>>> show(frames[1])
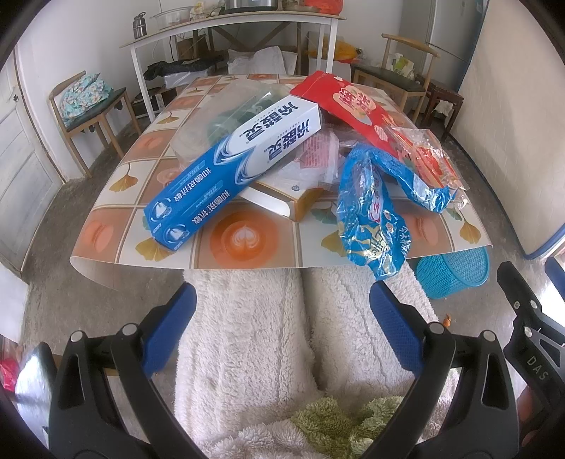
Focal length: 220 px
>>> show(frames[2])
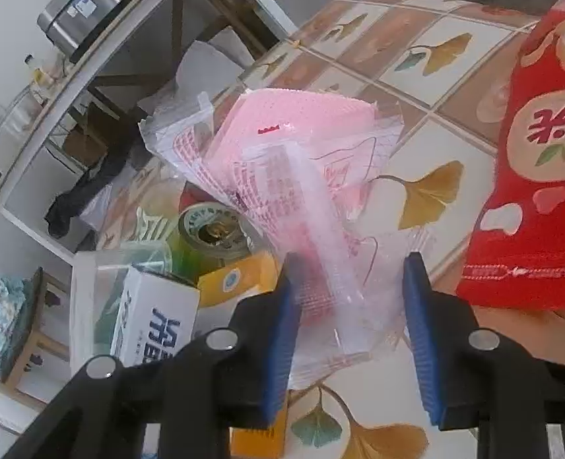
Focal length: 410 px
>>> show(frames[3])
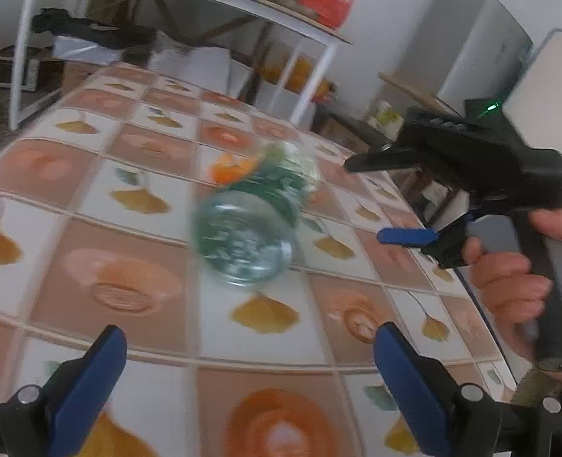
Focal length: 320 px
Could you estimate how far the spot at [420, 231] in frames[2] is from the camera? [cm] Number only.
21.1
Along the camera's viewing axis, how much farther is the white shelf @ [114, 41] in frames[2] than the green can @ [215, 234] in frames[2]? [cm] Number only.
65.5
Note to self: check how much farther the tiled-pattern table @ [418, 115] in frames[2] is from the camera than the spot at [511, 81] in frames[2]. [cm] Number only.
6.9
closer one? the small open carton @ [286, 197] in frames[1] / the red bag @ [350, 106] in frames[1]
small open carton
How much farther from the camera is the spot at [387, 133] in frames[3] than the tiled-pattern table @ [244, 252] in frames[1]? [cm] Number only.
179.9
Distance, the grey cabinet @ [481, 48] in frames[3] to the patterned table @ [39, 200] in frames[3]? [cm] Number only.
233.7
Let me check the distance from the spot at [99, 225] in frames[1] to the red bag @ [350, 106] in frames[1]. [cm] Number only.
36.6
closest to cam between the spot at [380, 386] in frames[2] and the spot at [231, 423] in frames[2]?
spot at [231, 423] in frames[2]
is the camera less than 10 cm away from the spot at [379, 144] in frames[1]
No
